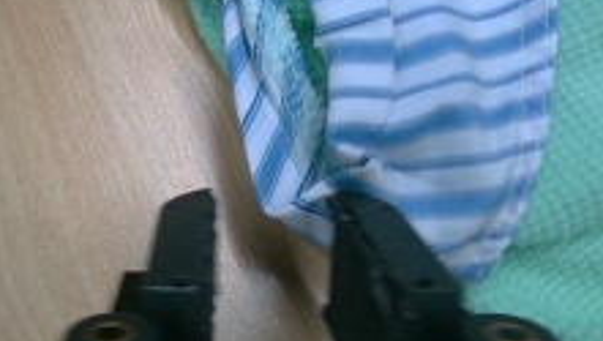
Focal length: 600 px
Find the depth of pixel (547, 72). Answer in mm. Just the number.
129

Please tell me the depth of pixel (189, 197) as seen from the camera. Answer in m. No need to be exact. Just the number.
0.10

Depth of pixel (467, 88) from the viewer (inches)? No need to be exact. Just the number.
5

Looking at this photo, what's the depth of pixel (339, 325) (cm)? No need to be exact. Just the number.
9

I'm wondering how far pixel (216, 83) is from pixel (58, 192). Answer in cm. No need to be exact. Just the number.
4

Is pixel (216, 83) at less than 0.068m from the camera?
No.

